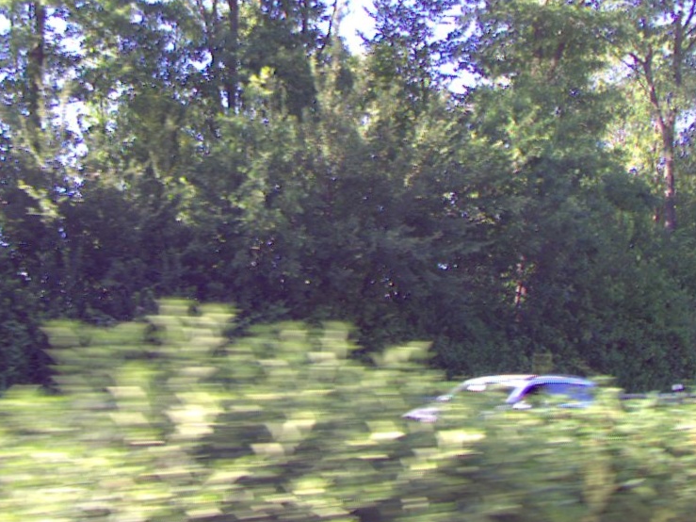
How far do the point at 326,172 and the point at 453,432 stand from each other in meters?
22.8

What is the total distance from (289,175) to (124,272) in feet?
20.8

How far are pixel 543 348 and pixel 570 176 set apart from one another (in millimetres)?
4988

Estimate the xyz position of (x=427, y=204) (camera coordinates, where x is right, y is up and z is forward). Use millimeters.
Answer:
(2158, 1532, 28165)

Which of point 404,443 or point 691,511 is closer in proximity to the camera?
point 404,443

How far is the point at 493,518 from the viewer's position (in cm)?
339

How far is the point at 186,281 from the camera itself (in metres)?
21.8

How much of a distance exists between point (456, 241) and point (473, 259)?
4600mm

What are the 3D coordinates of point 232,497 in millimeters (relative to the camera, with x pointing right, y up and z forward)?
(-347, -686, 2760)

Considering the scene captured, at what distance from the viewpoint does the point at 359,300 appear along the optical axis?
2521 cm

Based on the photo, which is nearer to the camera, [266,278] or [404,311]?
[266,278]

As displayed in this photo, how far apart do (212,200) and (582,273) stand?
47.4ft

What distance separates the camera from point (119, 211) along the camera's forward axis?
66.8 feet

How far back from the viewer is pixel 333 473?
2985 millimetres

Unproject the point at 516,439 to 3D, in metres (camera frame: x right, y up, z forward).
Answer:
(0.59, -0.62, 3.48)

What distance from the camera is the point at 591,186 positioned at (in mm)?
28988

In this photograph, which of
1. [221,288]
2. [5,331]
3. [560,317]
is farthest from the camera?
[560,317]

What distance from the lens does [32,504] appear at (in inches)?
383

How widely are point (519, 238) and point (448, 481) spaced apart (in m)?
24.5

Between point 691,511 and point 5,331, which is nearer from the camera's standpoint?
point 691,511

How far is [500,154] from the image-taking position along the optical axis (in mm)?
26695

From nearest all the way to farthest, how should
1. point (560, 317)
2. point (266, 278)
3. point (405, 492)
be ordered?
point (405, 492), point (266, 278), point (560, 317)

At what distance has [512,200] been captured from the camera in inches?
1031
